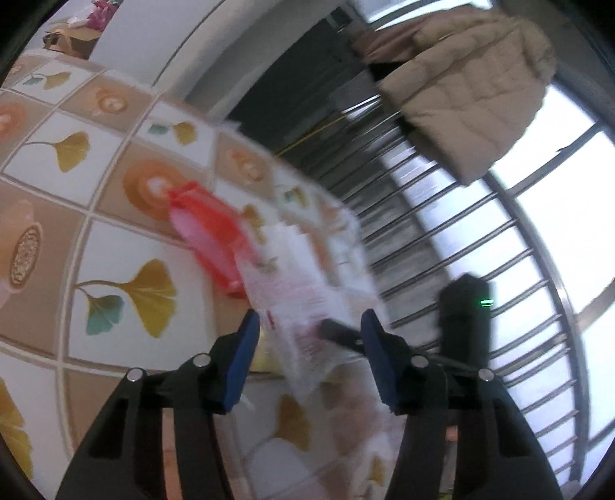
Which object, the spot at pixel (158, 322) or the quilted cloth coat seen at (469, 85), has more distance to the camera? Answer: the quilted cloth coat seen at (469, 85)
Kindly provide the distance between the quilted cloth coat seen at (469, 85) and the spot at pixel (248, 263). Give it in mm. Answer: about 967 millimetres
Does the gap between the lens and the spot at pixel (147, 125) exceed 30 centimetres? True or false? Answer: false
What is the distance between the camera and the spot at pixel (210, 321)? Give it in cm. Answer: about 14.8 centimetres
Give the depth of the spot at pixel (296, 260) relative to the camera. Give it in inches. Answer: about 9.6 inches
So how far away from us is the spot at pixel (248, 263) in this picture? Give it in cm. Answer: about 16.5 centimetres
